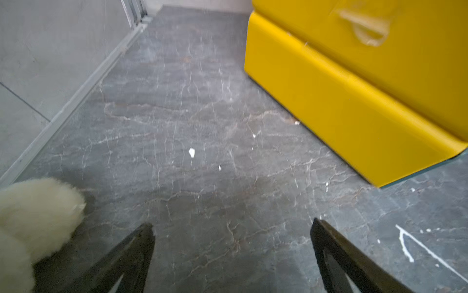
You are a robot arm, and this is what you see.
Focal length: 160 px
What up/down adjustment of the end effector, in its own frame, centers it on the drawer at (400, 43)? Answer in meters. up: 0.092
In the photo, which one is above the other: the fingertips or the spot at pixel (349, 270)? the fingertips
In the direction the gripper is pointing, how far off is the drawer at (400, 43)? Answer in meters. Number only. 0.052
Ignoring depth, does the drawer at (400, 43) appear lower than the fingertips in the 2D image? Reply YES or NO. NO
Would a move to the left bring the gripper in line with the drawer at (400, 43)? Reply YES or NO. NO
